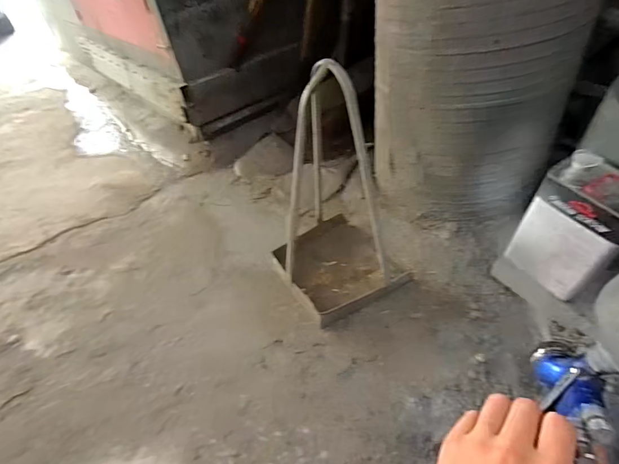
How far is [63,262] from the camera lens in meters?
1.136

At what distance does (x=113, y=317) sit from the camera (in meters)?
0.970

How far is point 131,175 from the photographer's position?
4.853ft

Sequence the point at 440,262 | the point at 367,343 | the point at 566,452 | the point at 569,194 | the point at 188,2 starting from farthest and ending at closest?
the point at 188,2 > the point at 440,262 > the point at 367,343 > the point at 569,194 > the point at 566,452

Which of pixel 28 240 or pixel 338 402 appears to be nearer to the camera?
pixel 338 402

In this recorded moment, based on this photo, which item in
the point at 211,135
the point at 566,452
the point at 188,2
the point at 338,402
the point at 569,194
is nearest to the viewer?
the point at 566,452

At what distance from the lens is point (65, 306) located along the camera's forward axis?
100.0 centimetres

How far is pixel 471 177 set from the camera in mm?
898

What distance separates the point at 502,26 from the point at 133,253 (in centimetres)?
110.1

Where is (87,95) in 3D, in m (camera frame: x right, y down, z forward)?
(-1.243, -0.764, 2.068)

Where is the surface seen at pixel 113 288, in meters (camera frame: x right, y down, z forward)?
(-0.560, 0.160, 1.055)

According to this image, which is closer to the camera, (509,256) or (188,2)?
(509,256)

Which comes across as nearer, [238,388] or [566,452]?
[566,452]

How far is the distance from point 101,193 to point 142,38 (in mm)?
629

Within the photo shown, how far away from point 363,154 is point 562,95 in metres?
0.527

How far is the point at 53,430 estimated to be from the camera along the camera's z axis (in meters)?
0.756

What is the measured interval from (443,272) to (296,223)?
1.362 ft

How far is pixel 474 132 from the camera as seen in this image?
32.45 inches

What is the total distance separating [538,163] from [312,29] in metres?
0.968

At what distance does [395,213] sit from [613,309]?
32.45 inches

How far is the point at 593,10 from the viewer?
73.0 centimetres

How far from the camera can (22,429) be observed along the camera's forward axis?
76.4 centimetres

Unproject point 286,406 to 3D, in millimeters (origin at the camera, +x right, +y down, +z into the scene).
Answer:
(-48, 355, 753)
